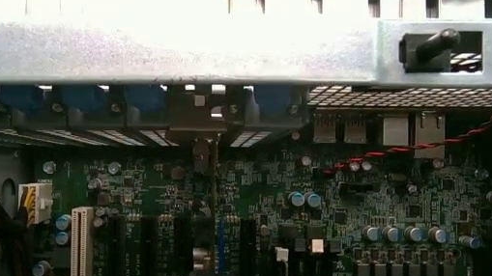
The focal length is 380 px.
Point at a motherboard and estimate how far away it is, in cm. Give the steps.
Pixel: (368, 242)
Endpoints: (35, 231), (473, 256)
Size in the image = sqrt((473 - 35)**2 + (256 - 231)**2) = 439 px
Physical size ~ 27.4 cm
Distance = focal length * physical size / size in the image = 380 * 27.4 / 439 = 23.7 cm
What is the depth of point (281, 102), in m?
0.123
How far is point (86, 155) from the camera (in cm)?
24.1
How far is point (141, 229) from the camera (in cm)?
23.5
